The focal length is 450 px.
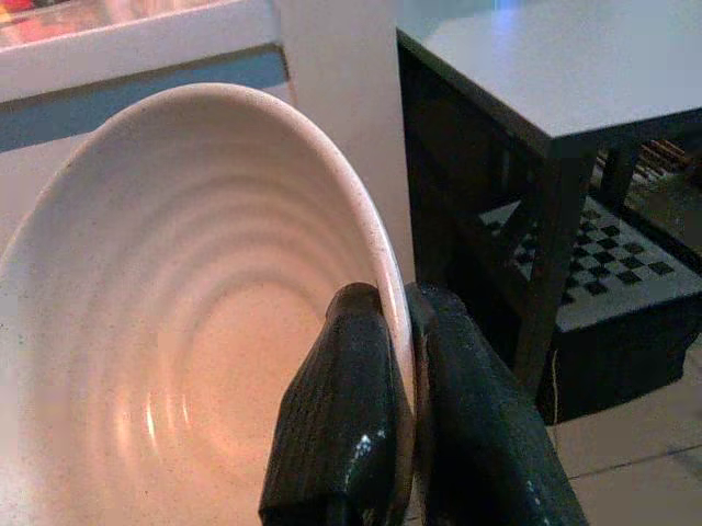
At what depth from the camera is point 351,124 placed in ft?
1.36

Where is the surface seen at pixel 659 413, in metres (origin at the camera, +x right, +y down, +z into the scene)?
(0.584, 0.287, 0.850)

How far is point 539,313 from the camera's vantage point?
47.2 centimetres

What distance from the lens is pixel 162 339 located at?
0.16 m

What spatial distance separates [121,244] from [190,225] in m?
0.03

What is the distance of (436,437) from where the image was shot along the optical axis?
0.199 ft

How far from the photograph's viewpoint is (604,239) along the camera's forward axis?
873mm

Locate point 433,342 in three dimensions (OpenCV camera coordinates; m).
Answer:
(0.012, 0.012, 0.070)

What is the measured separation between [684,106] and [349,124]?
25.5 centimetres

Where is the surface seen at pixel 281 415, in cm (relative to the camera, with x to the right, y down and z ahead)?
(-1.1, 2.2, 6.5)

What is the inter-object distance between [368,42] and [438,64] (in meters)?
0.08

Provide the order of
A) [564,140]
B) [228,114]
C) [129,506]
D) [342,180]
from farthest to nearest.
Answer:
[564,140], [129,506], [228,114], [342,180]

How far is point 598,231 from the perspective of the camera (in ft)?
2.92

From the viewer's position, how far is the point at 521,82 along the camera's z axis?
0.35 m

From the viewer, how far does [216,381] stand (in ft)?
0.50

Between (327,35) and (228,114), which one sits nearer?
(228,114)

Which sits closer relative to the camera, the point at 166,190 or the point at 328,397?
the point at 328,397

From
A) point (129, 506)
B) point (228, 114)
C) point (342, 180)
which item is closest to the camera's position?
point (342, 180)

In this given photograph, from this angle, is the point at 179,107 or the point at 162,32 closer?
the point at 179,107

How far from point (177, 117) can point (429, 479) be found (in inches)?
4.34

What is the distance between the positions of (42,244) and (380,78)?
1.043 ft

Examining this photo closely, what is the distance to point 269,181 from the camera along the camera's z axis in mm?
130
